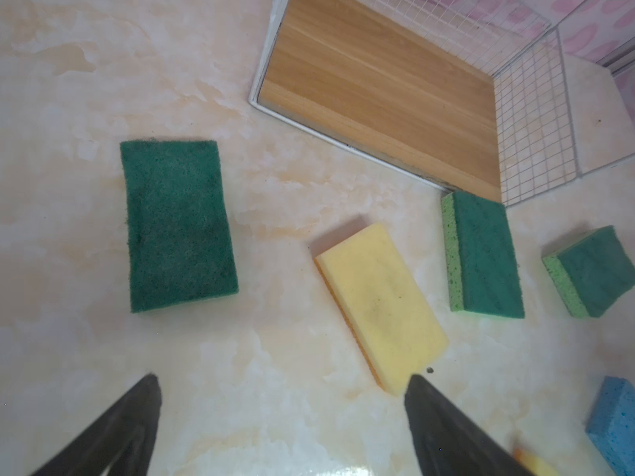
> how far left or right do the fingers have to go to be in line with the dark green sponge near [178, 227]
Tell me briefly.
Roughly 0.070 meters to the left.
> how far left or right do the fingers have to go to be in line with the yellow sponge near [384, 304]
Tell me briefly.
Roughly 0.088 meters to the right.
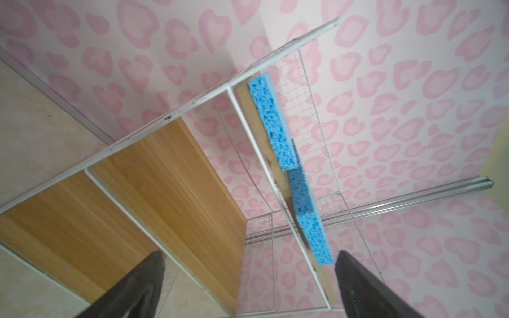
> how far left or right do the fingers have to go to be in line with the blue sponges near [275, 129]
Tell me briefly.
Roughly 0.024 meters to the right.
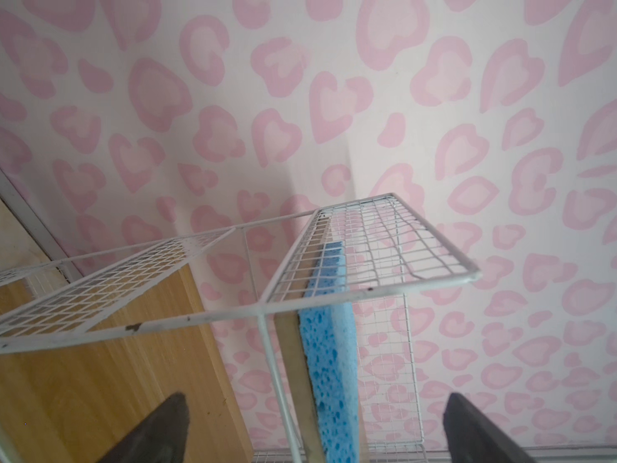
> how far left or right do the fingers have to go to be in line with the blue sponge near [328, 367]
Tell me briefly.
Roughly 0.007 meters to the right.
